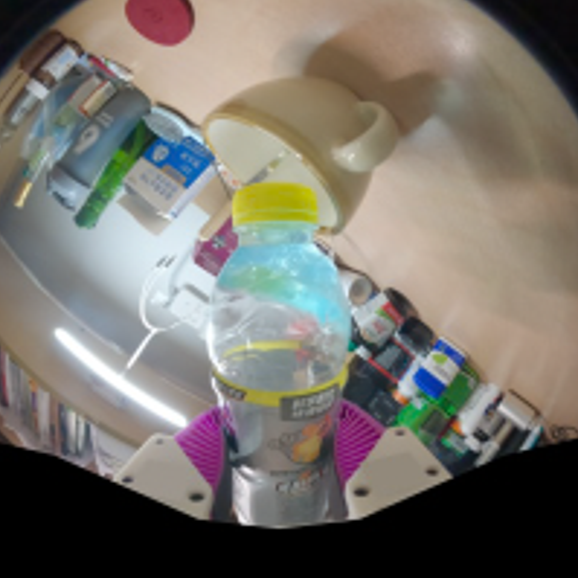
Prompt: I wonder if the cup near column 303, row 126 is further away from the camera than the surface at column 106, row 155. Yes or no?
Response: No.

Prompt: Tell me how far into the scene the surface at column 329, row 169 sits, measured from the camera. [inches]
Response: Depth: 3.6in.

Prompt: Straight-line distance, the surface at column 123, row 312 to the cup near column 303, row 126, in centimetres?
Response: The distance is about 71.0cm.

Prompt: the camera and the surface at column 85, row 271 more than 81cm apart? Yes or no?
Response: No.

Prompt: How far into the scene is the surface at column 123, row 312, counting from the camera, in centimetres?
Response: 60.0cm, roughly.

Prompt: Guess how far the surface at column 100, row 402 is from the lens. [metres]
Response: Around 0.311m.

